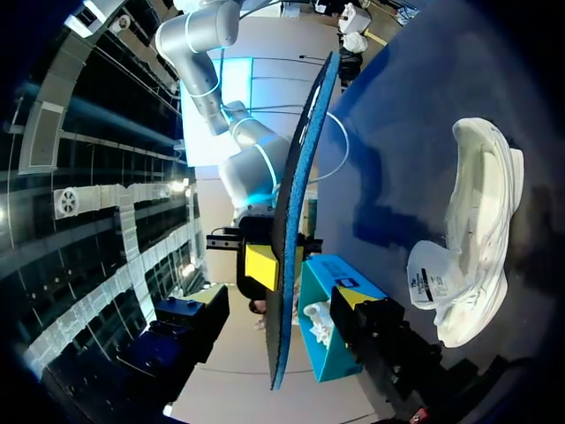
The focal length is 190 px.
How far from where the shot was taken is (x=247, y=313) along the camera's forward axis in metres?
2.320

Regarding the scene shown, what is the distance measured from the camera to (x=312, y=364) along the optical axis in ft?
1.492

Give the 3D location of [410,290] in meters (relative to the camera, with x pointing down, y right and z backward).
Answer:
(0.062, 0.109, -0.121)

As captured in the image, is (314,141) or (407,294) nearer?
(314,141)

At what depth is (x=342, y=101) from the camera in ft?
1.960

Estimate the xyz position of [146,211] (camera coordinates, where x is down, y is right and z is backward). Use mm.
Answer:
(-135, -3612, -4117)

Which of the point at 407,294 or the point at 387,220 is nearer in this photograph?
the point at 407,294

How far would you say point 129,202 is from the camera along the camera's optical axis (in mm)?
3423

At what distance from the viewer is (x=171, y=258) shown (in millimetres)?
5301

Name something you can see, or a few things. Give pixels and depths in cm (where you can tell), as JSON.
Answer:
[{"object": "insole", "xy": [291, 222], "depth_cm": 8.5}, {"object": "shoe", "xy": [481, 239]}]

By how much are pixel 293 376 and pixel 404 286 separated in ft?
6.602

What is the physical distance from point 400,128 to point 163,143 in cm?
605.6

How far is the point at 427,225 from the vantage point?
0.867 ft

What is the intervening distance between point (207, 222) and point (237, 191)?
7.037 ft

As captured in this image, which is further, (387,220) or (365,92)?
(365,92)

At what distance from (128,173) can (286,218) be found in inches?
198.56

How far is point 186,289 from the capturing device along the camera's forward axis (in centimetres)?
610.7

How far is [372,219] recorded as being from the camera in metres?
0.464
